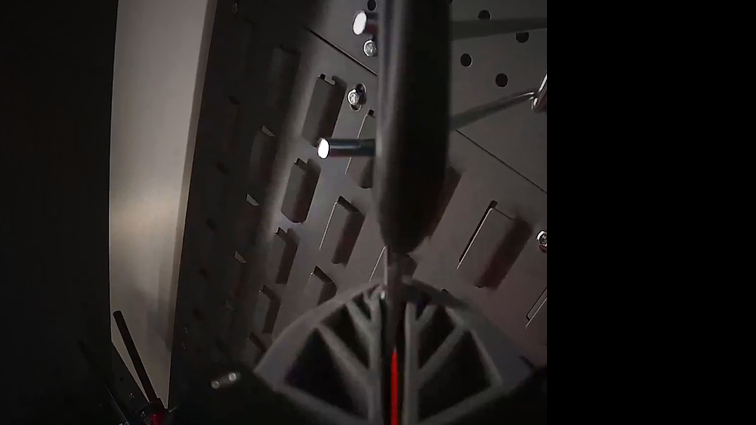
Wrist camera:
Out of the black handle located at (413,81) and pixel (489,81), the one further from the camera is pixel (489,81).
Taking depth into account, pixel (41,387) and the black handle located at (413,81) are 980 millimetres apart.
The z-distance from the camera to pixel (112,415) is 1053 millimetres.
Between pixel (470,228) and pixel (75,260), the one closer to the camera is pixel (470,228).
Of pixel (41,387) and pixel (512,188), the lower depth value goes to pixel (512,188).
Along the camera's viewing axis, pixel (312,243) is 388 millimetres out.
